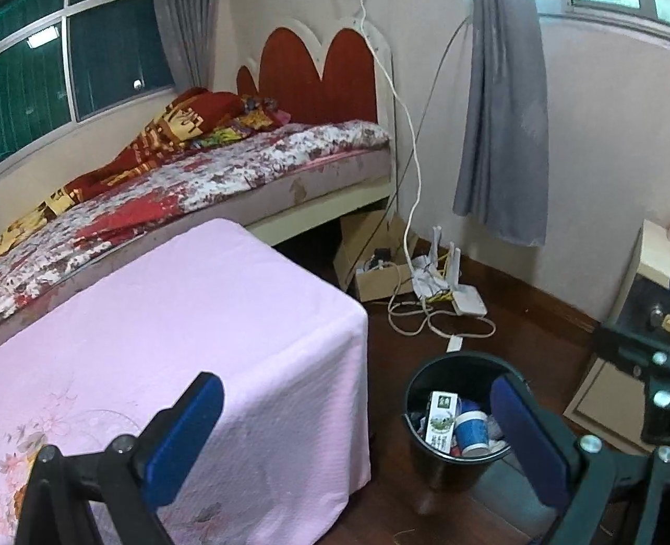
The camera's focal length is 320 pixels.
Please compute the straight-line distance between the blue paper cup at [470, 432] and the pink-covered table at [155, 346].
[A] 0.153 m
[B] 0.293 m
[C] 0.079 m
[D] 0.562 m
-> D
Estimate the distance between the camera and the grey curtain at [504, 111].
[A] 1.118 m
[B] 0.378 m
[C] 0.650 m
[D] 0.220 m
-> C
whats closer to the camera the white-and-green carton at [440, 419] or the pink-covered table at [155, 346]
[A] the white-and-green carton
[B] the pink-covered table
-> B
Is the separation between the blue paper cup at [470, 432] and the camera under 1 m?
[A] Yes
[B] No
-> A
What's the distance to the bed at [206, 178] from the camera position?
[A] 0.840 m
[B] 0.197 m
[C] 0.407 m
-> A
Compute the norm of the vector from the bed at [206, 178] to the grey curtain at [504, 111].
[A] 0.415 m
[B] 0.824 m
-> B
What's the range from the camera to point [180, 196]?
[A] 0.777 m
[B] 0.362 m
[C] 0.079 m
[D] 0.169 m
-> A
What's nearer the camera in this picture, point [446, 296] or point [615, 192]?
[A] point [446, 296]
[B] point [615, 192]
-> B
